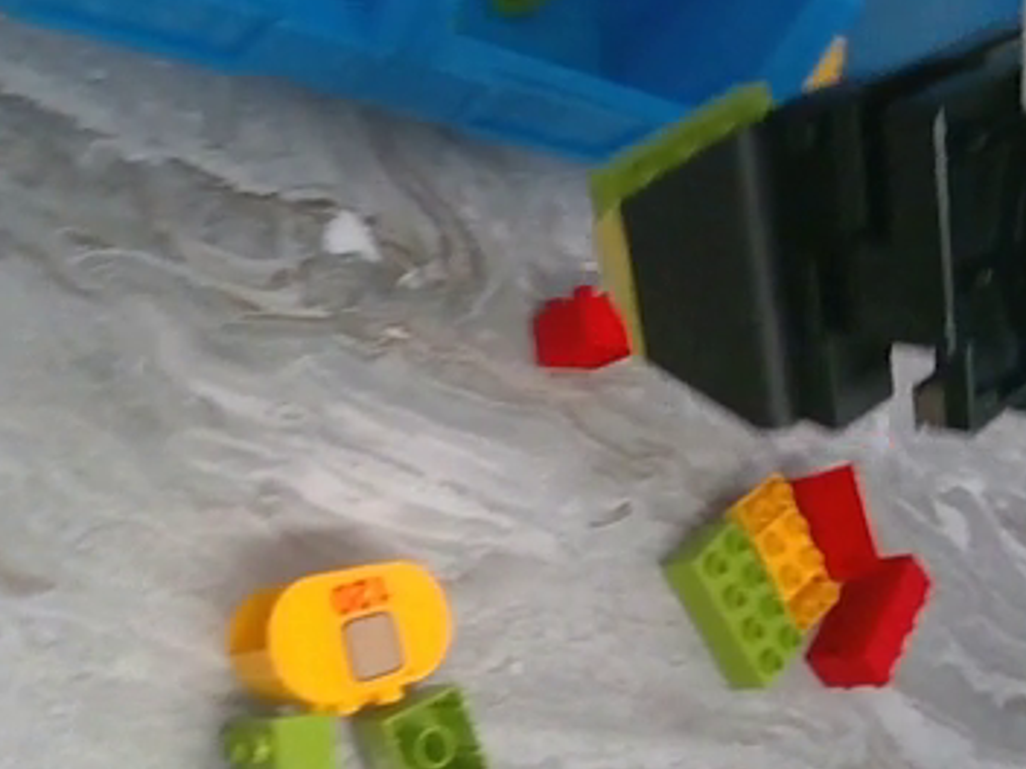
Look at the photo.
Does the green brick at pixel (x=721, y=584) span less than 2 centimeters in width? Format: JSON
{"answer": false}
Which vertical direction in the frame gets the green brick at pixel (x=721, y=584) over to the lego at pixel (x=281, y=758)? Format: JSON
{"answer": "down"}
Which way must the lego at pixel (x=281, y=758) move to reach the green brick at pixel (x=721, y=584), left or right? Format: JSON
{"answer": "right"}
